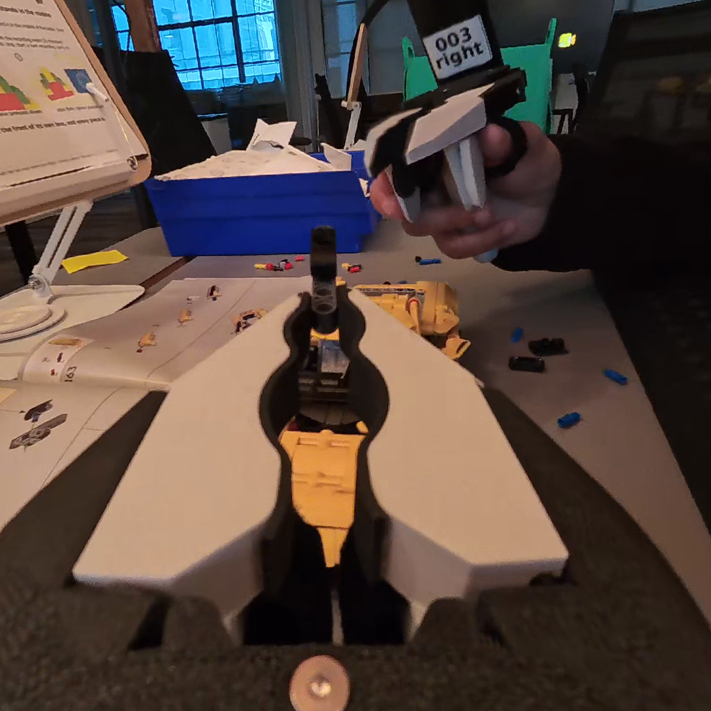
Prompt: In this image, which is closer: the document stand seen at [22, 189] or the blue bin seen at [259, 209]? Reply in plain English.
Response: Depth-wise, of the document stand seen at [22, 189] and the blue bin seen at [259, 209], the nearer is the document stand.

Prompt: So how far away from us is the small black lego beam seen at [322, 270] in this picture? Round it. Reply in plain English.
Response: The small black lego beam seen at [322, 270] appears at a camera distance of 14 cm.

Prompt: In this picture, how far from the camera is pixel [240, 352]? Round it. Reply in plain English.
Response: In camera coordinates, pixel [240, 352] has a depth of 10 cm.

